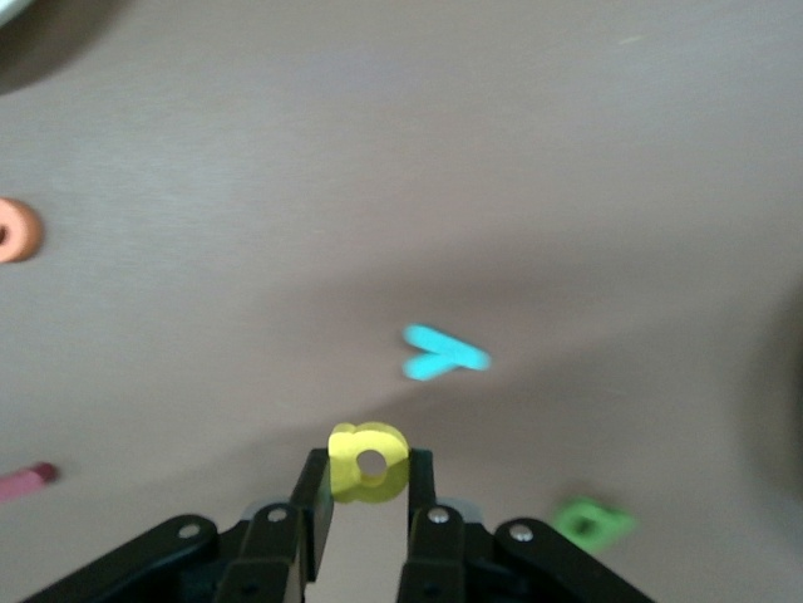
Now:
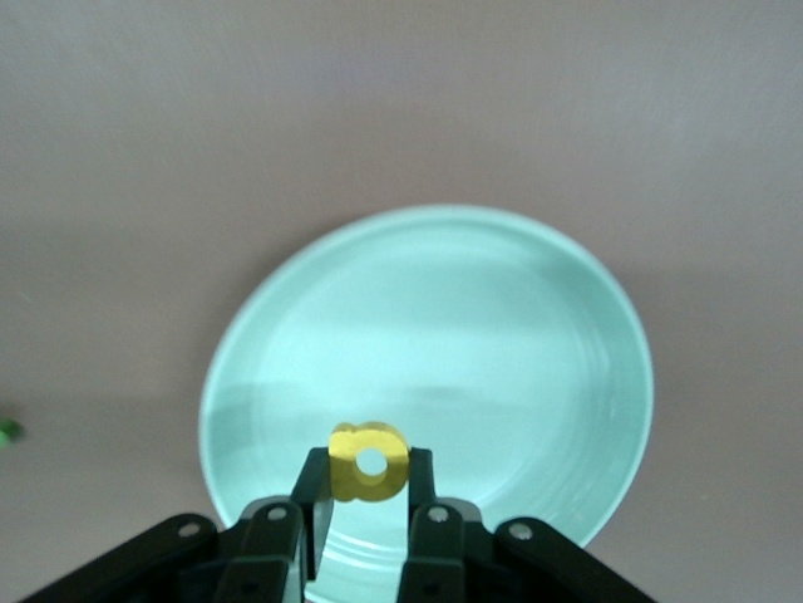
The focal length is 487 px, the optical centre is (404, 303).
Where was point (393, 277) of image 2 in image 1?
out of view
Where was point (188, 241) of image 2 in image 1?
[738, 302]
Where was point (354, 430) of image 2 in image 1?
moved
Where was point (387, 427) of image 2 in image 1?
moved
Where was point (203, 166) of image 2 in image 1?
[740, 235]
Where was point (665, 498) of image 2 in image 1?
out of view
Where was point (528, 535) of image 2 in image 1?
on the gripper
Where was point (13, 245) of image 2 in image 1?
[608, 355]
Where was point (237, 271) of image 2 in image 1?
[780, 314]
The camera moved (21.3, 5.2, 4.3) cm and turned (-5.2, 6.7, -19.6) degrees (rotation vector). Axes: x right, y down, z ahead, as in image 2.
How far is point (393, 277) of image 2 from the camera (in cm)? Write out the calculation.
Same point in image 1: out of view, so can't triangulate
Estimated depth ≈ 20.8 cm
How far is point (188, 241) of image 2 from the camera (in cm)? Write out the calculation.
Same point in image 1: (738, 302)
Lens distortion: small
Corrected for the turn = (738, 302) rotated by (5.2, -6.7, 19.6) degrees = (649, 355)
Disparity in x = 649 - 188 = 461 px
Pixels from centre = 649 - 404 = 245 px
Depth = (focal length × move right - pixels from centre × move ahead) / disparity = (487 × 21.3 - 245 × 4.3) / 461 = (10373.1 - 1053.5) / 461 = 9319.6 / 461 = 20.2 cm
